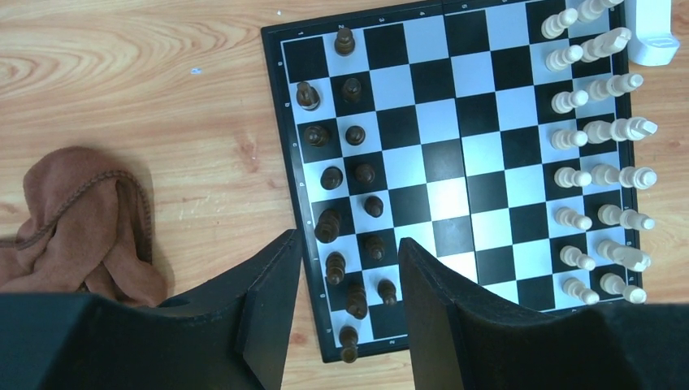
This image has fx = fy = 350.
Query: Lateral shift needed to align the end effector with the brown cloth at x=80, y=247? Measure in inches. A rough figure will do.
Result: 8 in left.
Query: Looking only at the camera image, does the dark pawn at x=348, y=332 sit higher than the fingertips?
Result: No.
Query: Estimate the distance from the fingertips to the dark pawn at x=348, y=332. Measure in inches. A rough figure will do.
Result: 7 in from the fingertips.
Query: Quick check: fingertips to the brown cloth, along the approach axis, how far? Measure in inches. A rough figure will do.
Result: That'd be 2 in.
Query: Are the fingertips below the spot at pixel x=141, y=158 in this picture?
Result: Yes.
